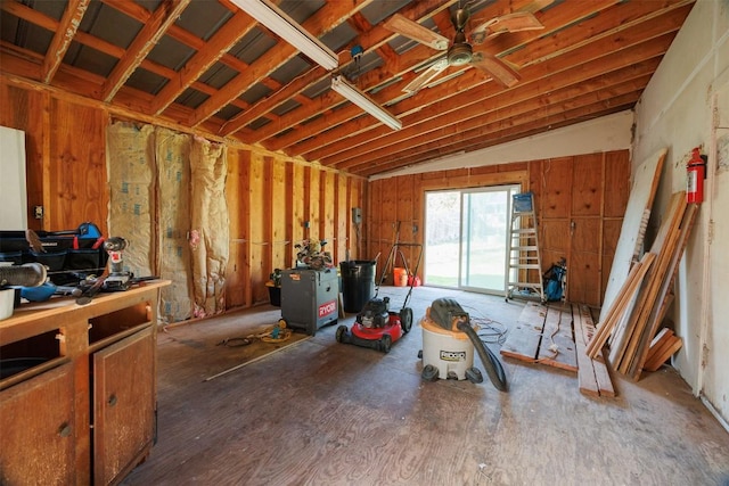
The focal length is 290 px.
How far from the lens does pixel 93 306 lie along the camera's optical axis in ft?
3.98

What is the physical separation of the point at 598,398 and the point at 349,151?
16.8ft

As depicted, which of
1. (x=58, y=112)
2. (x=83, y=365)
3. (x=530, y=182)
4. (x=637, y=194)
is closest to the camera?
(x=83, y=365)

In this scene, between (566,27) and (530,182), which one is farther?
(530,182)

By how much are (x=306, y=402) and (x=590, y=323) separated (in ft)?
12.8

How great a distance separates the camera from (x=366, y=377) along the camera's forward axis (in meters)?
2.58

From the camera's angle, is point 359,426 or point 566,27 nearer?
point 359,426

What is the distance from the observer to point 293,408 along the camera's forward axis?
2135mm

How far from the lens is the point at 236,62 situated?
2971 millimetres

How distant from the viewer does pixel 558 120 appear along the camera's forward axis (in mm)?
4906

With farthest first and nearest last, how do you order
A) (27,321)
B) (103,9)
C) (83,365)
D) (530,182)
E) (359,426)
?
(530,182), (103,9), (359,426), (83,365), (27,321)

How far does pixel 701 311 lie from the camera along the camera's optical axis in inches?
89.5

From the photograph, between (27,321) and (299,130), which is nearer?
(27,321)

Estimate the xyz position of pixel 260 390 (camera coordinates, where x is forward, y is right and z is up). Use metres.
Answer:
(2.35, -0.84, -1.20)

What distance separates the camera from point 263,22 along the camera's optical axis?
209 cm

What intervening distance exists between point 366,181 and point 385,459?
6.54 metres

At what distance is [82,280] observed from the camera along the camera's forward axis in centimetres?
147

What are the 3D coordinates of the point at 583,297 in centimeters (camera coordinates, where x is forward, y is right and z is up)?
(515, 389, -97)

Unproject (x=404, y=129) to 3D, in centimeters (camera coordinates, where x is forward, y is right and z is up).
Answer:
(501, 70, 197)

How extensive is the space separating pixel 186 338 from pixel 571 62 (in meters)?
5.52

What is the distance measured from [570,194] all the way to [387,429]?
5.27 meters

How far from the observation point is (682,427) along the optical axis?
194 cm

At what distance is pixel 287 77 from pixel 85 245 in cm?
276
